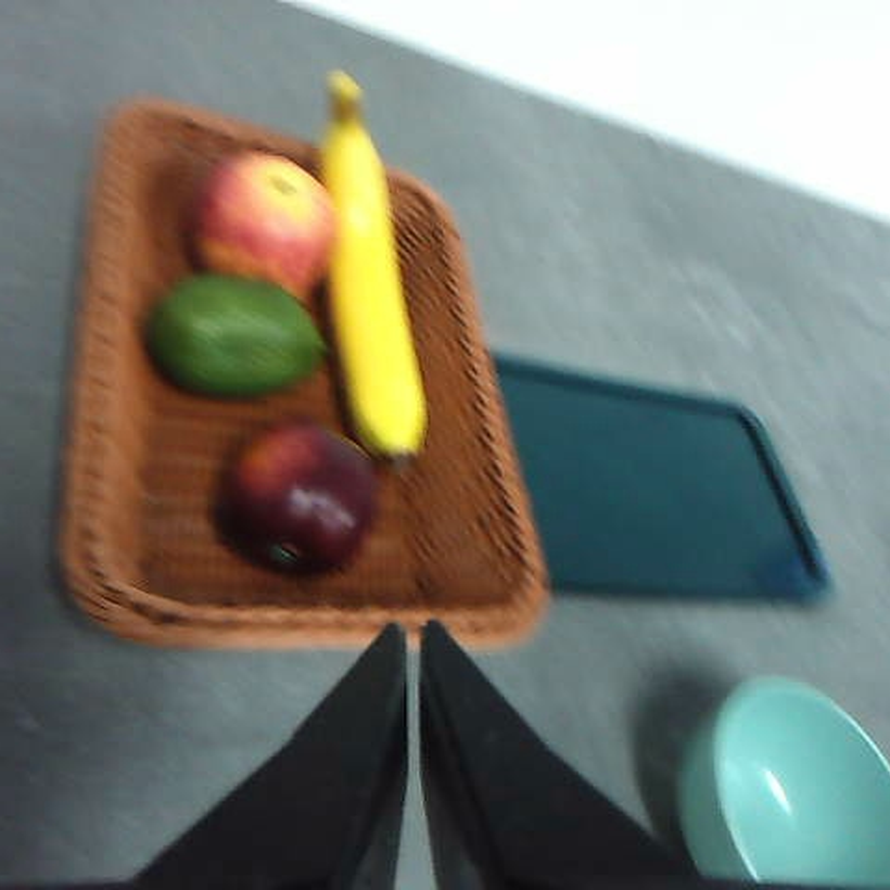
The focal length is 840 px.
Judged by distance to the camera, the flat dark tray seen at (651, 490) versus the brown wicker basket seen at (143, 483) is farther.
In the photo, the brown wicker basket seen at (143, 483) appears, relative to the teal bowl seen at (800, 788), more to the left.
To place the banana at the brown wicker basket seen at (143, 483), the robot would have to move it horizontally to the left in the image.
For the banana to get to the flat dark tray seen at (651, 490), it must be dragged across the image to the right.
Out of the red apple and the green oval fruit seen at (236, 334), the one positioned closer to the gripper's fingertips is the green oval fruit.
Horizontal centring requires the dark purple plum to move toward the right.
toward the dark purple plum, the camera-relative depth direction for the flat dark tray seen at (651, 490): closer
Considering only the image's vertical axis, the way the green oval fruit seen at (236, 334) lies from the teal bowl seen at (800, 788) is up.
